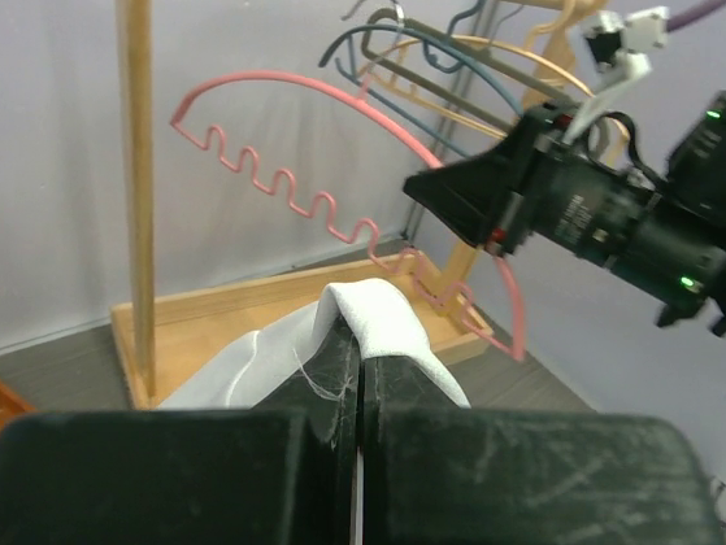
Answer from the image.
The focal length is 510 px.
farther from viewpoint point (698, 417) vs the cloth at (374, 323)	Point (698, 417)
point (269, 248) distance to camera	93.8 cm
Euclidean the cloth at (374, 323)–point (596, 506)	8.7 cm
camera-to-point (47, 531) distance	3.0 cm
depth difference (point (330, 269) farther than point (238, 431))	87.9 cm
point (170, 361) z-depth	73.6 cm
